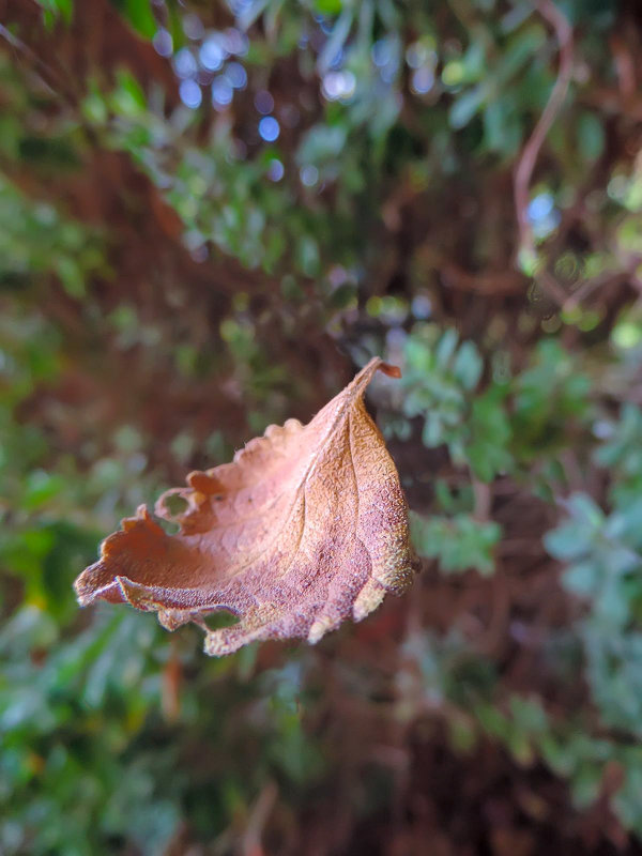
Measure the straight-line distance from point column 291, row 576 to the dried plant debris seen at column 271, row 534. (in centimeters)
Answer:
0.7 centimetres
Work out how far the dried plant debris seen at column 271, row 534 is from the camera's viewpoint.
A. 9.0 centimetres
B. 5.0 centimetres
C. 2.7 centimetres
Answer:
A
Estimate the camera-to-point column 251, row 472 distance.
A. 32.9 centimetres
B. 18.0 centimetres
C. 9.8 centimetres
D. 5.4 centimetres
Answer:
C
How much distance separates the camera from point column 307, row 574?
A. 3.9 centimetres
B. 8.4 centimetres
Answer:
B
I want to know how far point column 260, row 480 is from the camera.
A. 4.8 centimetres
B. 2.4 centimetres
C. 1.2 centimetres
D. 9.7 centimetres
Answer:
D
